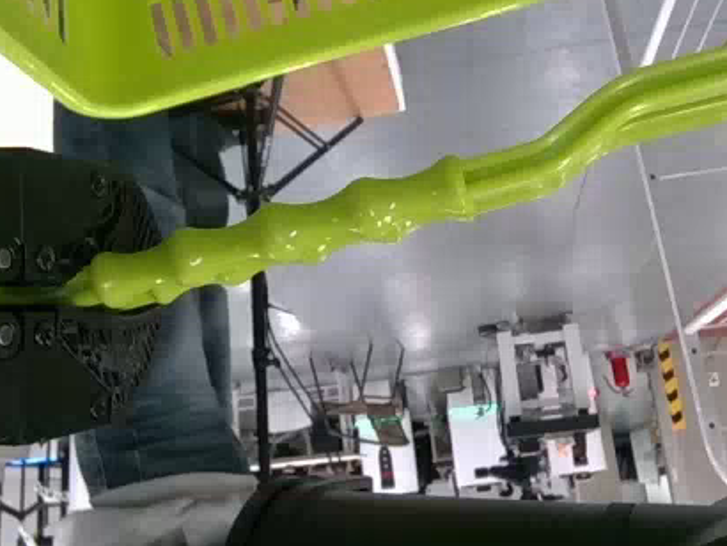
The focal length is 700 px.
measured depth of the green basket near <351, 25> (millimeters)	347
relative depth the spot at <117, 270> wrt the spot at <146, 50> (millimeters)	-179
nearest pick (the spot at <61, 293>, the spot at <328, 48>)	spot at <61, 293>
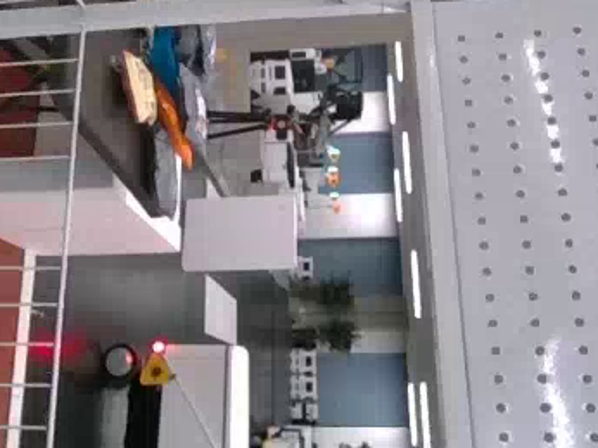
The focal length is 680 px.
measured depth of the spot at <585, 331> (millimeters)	428
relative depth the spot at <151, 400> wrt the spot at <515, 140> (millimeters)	2936
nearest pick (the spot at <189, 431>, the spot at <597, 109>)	spot at <597, 109>
